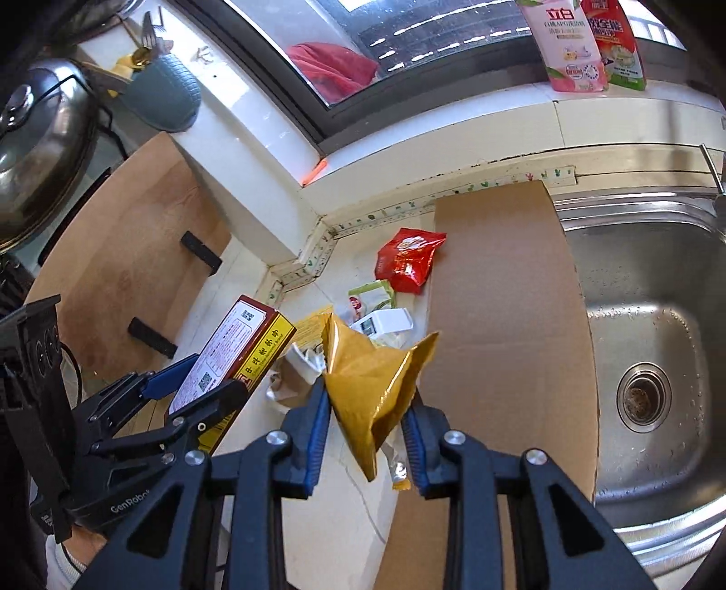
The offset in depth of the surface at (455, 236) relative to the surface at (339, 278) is -11 centimeters.
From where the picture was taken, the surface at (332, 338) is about 13 centimeters away.
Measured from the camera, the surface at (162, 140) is 24 centimeters away.
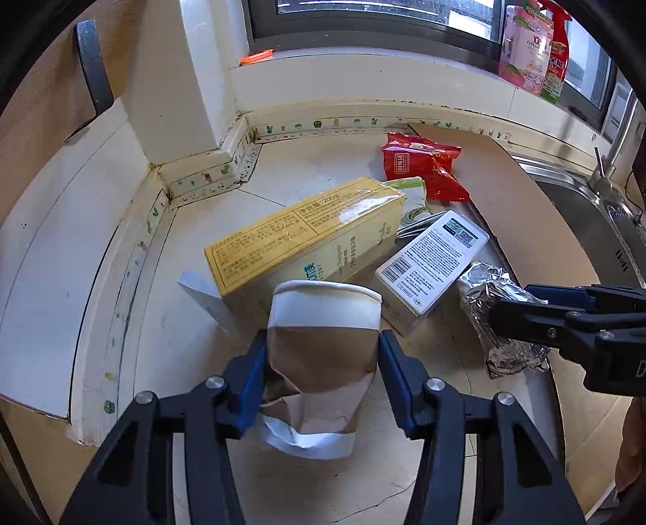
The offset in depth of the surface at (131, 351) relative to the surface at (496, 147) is -13 centimeters.
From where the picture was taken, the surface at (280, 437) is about 8 centimeters away.
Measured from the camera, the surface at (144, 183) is 20 centimeters away.
